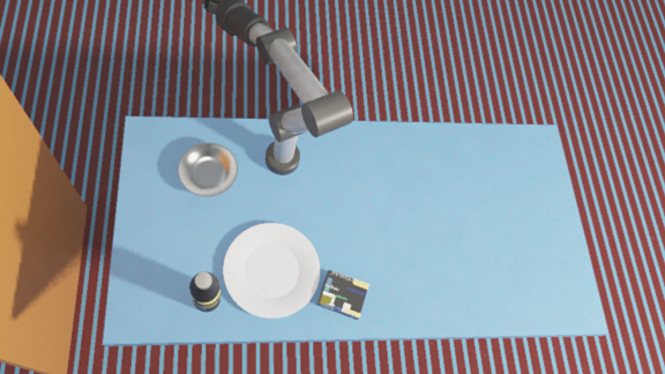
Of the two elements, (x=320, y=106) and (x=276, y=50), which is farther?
(x=276, y=50)

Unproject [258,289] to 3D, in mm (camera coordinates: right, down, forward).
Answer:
(-157, 216, 1213)

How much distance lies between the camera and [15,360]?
1.274 m

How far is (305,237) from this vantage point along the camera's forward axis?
4.136 ft

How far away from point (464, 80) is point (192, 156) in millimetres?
1372

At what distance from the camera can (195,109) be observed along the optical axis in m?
2.076

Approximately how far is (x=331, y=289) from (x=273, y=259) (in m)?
0.143

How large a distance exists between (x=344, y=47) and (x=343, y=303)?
134.0cm

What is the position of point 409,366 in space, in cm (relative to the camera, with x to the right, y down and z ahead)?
(24.0, 56.5, 184.9)

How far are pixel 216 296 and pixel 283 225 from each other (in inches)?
9.37

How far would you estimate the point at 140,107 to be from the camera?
2.043 meters

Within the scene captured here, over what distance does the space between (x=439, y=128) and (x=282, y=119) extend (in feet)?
1.552

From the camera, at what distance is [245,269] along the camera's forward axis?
1.224 m

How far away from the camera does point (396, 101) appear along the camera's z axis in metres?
2.225

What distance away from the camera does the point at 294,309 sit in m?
1.197

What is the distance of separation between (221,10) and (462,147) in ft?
2.170

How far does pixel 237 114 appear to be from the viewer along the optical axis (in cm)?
209.4

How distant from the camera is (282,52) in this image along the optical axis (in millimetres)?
1117

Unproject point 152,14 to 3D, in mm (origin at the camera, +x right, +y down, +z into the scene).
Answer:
(-706, -679, 2206)
